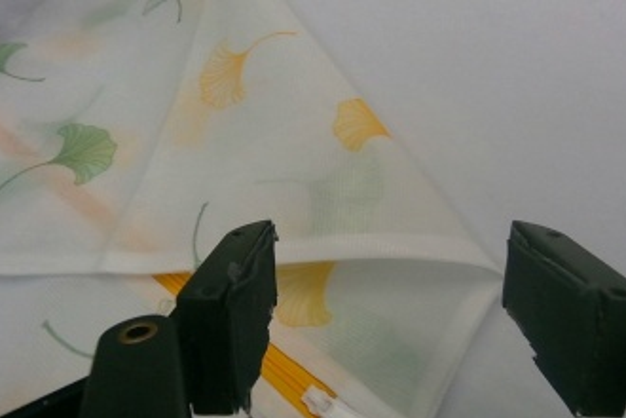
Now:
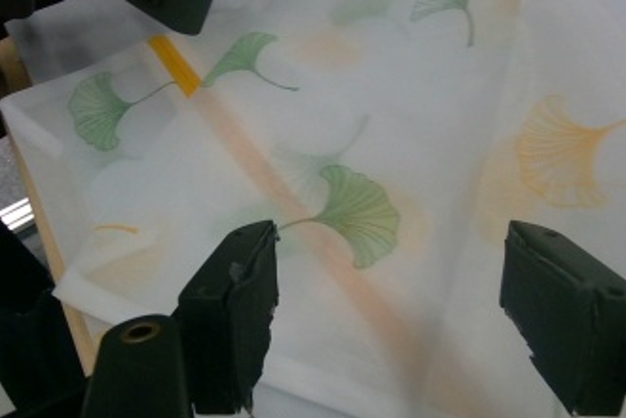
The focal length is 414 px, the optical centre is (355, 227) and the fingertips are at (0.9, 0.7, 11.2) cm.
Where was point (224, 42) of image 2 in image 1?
out of view
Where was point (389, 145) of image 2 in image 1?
[116, 101]
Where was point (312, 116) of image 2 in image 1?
[54, 95]
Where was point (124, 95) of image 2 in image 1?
out of view
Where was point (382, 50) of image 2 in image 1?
[117, 39]
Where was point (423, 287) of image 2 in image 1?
[128, 185]
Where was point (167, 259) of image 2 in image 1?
out of view
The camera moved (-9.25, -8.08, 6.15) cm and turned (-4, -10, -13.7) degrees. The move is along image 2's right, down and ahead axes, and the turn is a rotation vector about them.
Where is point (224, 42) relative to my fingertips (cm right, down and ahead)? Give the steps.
Same point in image 1: out of view, so can't triangulate
Depth by eye: about 25.2 cm
Right of the camera = (x - centre x) * depth / focal length = (224 - 355) * 25.2 / 414 = -8.0 cm
Down from the camera = (y - centre y) * depth / focal length = (42 - 227) * 25.2 / 414 = -11.3 cm
Offset = (right, down, depth) - fingertips = (-8.0, -11.3, 25.2) - (0.9, 0.7, 11.2) = (-8.9, -12.0, 14.0) cm
Would closing now pinch that exact spot? no
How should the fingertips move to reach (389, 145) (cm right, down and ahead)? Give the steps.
Same point in image 1: (116, 101)
Lens distortion: small
With the camera's turn undone = (116, 101) rotated by (4, 10, 13.7) degrees = (236, 37)
Parallax in x = 236 - 389 = -153 px
Pixels from centre = 236 - 355 = -119 px
Depth = (focal length * move right - pixels from centre * move ahead) / parallax = (414 * (-9.25) - (-119) * 6.15) / (-153) = (-3829.5 - (-731.85)) / (-153) = -3097.65 / (-153) = 20.2 cm
Right of the camera = (x - centre x) * depth / focal length = (389 - 355) * 20.2 / 414 = 1.7 cm
Down from the camera = (y - centre y) * depth / focal length = (145 - 227) * 20.2 / 414 = -4.0 cm
Offset = (right, down, depth) - fingertips = (1.7, -4.0, 20.2) - (0.9, 0.7, 11.2) = (0.8, -4.7, 9.0) cm
Would closing now pinch that exact spot? no
